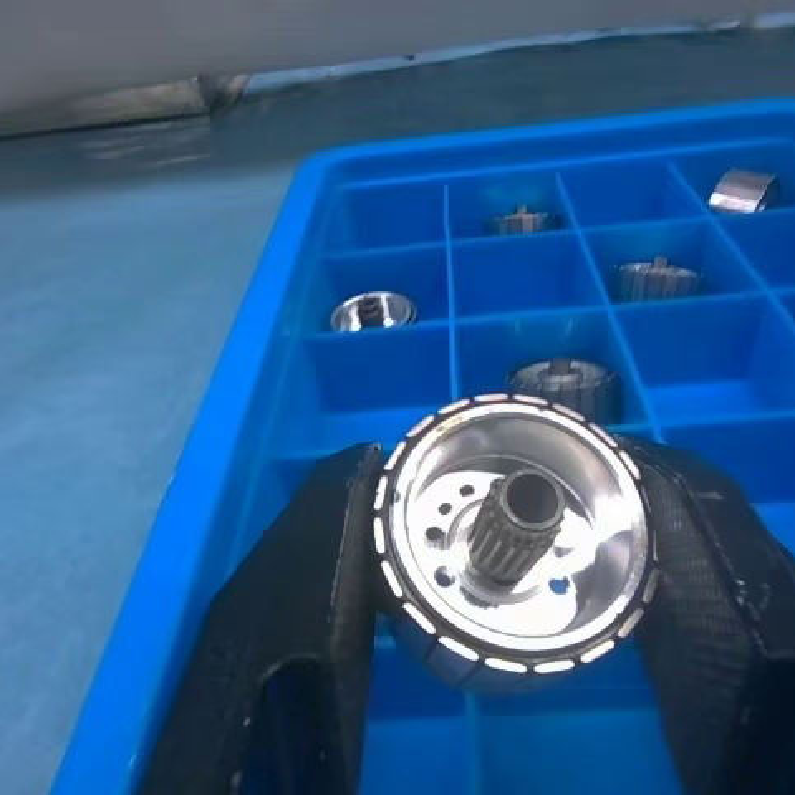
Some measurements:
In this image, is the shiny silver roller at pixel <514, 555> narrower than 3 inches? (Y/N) Y
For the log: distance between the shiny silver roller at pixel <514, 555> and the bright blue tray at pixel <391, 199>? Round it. 10 inches
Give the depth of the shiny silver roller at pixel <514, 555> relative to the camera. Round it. 3 inches
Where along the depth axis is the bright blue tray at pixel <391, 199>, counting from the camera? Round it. 12 inches
